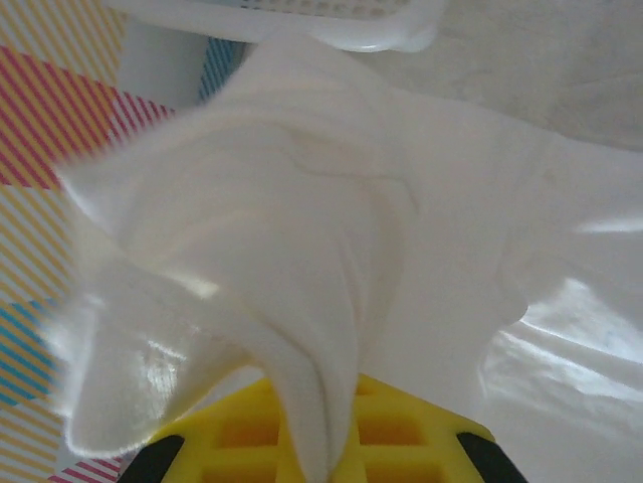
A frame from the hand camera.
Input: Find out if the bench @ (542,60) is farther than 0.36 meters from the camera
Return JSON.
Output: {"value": false}
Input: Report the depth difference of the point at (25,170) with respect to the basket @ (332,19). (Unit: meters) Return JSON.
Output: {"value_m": 0.08}
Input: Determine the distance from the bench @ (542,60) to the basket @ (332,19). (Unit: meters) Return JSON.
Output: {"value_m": 0.14}
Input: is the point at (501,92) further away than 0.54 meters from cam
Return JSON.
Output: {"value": false}
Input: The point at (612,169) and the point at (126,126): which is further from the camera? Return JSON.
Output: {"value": "point at (126,126)"}
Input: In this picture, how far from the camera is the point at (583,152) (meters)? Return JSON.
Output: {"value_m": 0.23}
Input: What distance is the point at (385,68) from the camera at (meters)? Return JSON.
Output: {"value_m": 0.28}
